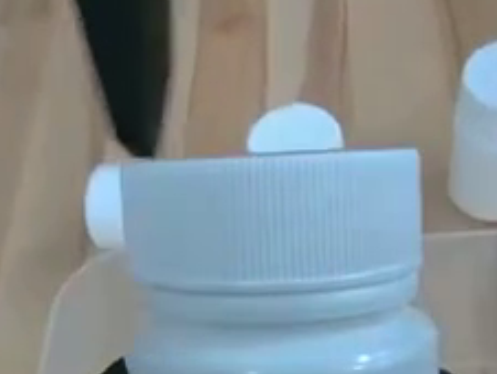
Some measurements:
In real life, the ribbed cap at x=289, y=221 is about 3 cm long.
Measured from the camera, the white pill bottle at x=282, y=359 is 7 cm away.
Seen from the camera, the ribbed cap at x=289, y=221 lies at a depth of 7 cm.
